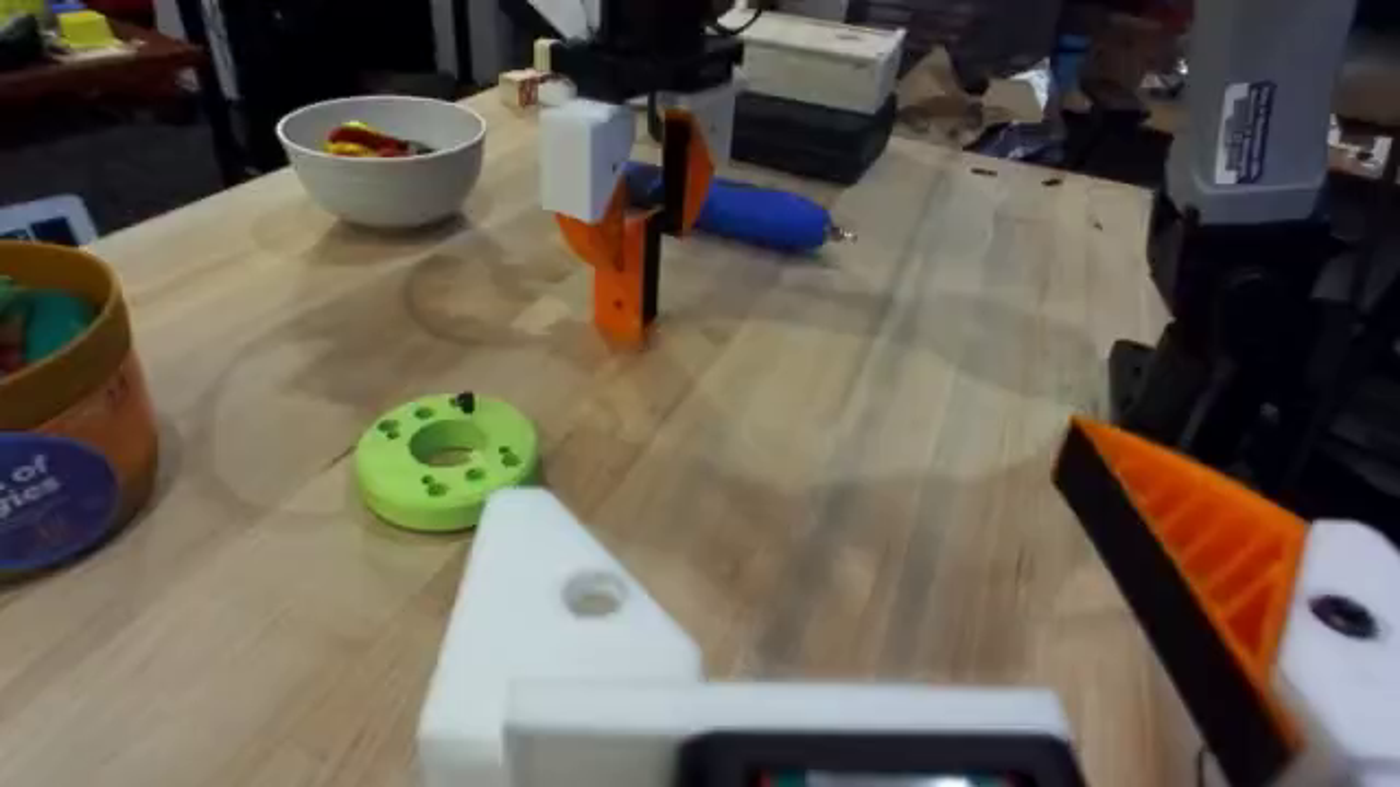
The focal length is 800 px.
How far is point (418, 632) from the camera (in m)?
0.331
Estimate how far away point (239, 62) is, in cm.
238.7
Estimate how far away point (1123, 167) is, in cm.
135.3
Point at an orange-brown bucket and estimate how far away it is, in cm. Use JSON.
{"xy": [75, 401], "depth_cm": 31.3}
